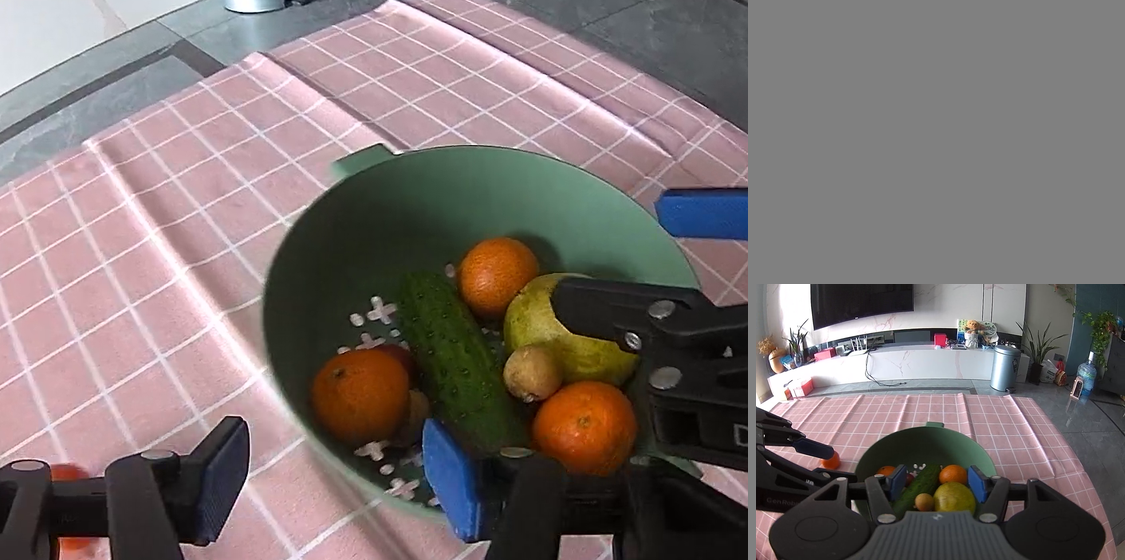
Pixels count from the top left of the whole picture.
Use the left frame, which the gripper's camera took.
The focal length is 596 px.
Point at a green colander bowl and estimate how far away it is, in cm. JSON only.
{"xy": [492, 186], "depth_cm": 30.7}
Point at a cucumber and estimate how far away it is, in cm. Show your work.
Position in the image: (452, 357)
Edges: (421, 380), (493, 348)
Size in the image = √((493 − 421)² + (380 − 348)²) = 79 px
True size ≈ 3.7 cm
Distance = focal length × true size / size in the image = 596 × 3.7 / 79 = 27.9 cm
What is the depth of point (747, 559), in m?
0.06
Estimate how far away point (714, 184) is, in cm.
37.8
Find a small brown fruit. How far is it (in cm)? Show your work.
Position in the image: (532, 373)
Edges: (506, 385), (559, 362)
Size in the image = √((559 − 506)² + (385 − 362)²) = 58 px
True size ≈ 2.4 cm
Distance = focal length × true size / size in the image = 596 × 2.4 / 58 = 24.7 cm
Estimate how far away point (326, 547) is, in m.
0.25
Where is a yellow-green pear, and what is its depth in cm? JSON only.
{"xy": [530, 320], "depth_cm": 26.0}
